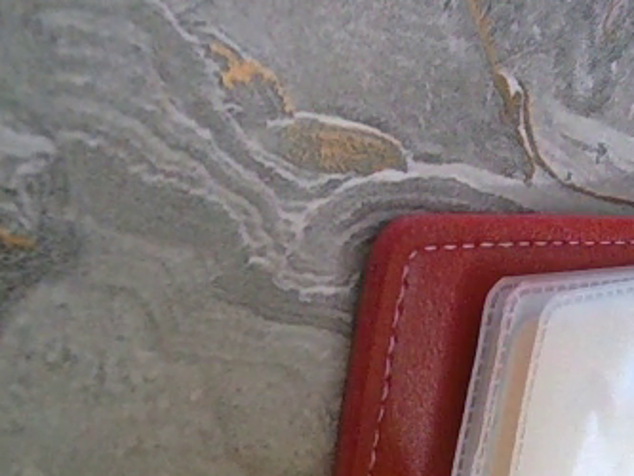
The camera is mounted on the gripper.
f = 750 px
Point (575, 242) lies at roughly four inches from the camera.
Out of point (50, 271) and point (509, 275), the one further from the camera is point (509, 275).
The image puts point (94, 29) at a depth of two inches.
The distance from the camera to point (391, 347) comes out to three inches.
Point (294, 330) has a depth from the camera of three inches.
